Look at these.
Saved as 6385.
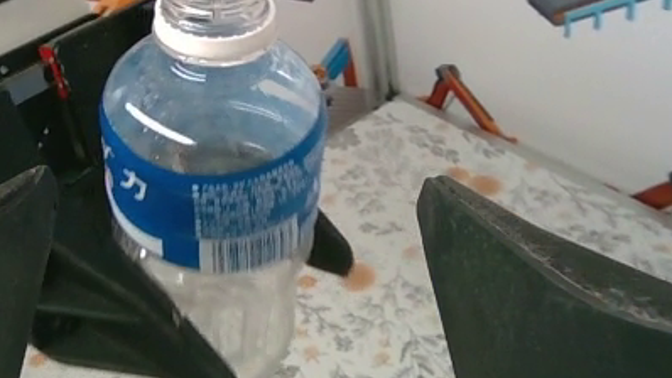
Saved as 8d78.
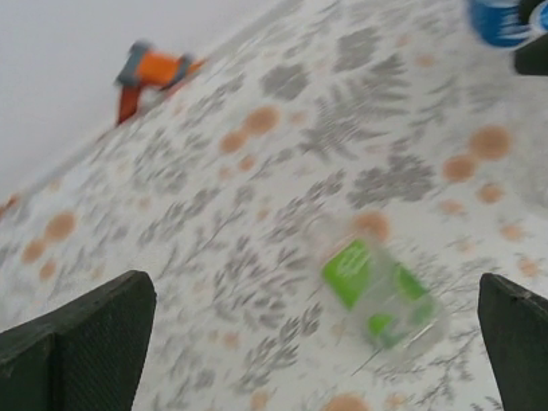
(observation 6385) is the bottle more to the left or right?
left
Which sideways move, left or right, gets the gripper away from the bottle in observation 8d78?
left
